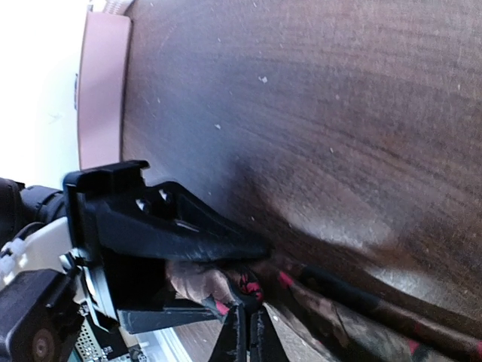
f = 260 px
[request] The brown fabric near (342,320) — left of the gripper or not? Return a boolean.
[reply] false
